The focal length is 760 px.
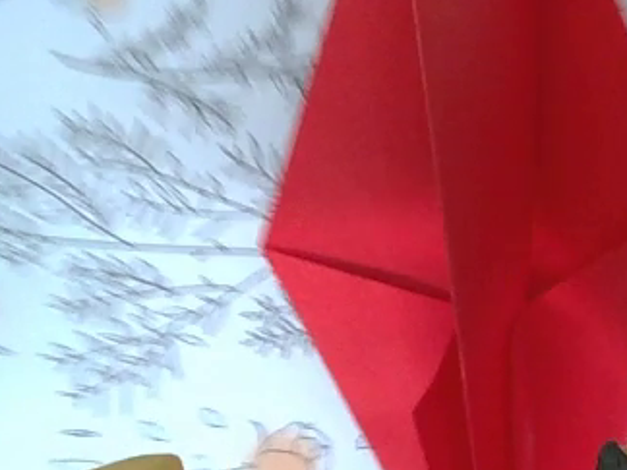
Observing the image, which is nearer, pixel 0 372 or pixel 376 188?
pixel 376 188

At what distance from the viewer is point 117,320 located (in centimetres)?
19.7

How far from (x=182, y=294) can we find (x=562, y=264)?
93 millimetres

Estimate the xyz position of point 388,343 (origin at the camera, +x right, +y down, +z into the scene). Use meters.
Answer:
(0.017, 0.024, 0.171)

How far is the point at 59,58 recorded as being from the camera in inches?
7.98

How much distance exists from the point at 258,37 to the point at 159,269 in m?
0.06

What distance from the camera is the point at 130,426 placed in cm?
19.5

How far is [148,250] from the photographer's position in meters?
0.20

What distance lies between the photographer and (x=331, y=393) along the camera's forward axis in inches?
7.28

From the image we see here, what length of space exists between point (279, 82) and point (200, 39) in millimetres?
24

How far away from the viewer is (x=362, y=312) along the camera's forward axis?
0.17m

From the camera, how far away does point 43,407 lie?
0.655 feet

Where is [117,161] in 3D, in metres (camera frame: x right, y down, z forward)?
(-0.050, -0.019, 0.198)

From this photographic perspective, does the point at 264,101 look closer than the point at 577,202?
No

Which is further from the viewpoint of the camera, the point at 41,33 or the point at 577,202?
the point at 41,33

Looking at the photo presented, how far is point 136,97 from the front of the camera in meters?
0.20

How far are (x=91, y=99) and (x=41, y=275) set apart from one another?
0.154ft
